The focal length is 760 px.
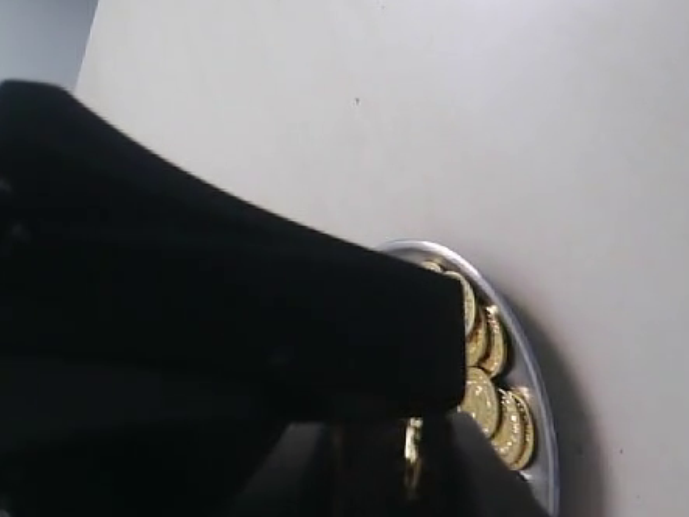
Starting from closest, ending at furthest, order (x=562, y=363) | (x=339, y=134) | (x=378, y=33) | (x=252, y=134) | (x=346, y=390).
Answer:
1. (x=346, y=390)
2. (x=562, y=363)
3. (x=378, y=33)
4. (x=339, y=134)
5. (x=252, y=134)

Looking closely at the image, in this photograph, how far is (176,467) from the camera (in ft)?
0.389

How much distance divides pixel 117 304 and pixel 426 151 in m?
0.322

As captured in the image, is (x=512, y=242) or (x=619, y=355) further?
(x=512, y=242)

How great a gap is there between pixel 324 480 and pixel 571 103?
26.3cm

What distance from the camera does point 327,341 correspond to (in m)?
0.100

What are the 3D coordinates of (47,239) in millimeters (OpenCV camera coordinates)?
(-36, -2, 96)

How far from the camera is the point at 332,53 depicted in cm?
48.5

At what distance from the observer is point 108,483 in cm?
11.8

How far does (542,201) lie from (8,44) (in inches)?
38.57

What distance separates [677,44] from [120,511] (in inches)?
9.90

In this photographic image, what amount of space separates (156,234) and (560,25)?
272 mm

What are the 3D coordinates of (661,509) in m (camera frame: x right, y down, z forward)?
(0.117, 0.093, 0.278)

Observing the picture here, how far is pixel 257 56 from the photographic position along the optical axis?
577mm

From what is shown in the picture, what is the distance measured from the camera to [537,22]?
0.337 m

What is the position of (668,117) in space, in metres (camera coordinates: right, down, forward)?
(0.120, -0.052, 0.280)

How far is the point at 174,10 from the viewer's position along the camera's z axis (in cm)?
72.5

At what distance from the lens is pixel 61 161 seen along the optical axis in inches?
3.92

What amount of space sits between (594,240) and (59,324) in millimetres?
254

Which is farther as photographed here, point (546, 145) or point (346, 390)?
point (546, 145)

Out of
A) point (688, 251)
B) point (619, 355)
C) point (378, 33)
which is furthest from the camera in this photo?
point (378, 33)

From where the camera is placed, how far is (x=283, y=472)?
0.306 feet

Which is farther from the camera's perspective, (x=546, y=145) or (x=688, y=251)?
(x=546, y=145)
